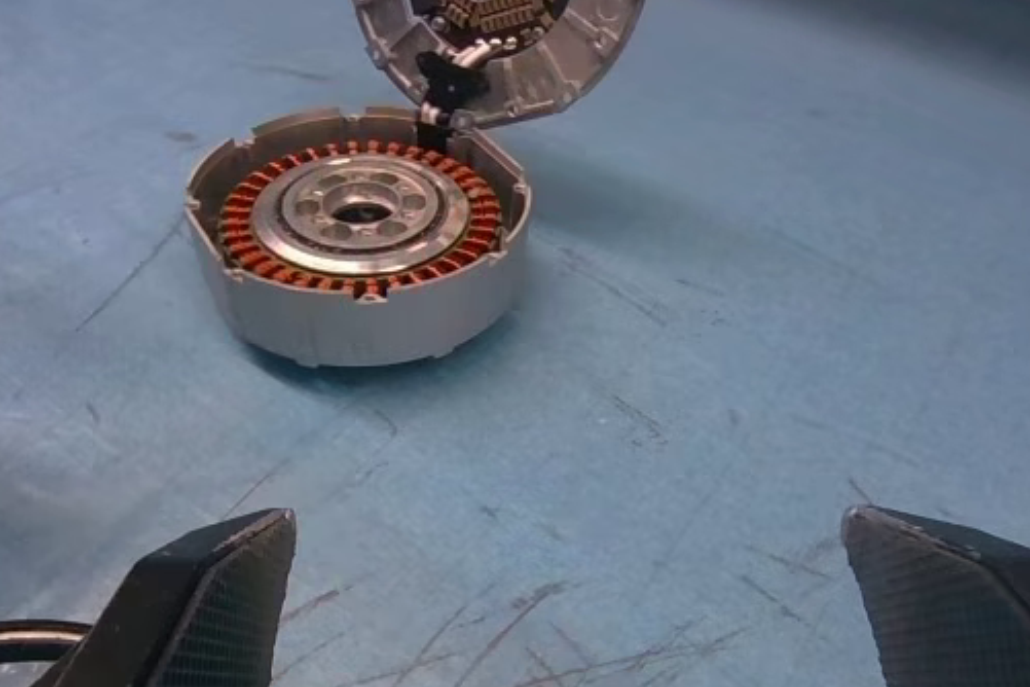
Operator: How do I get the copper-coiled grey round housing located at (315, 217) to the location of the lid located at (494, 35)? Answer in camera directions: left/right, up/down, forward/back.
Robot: 5 cm right, 6 cm up and 2 cm forward
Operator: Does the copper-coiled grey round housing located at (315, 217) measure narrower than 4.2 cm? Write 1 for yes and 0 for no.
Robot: 0
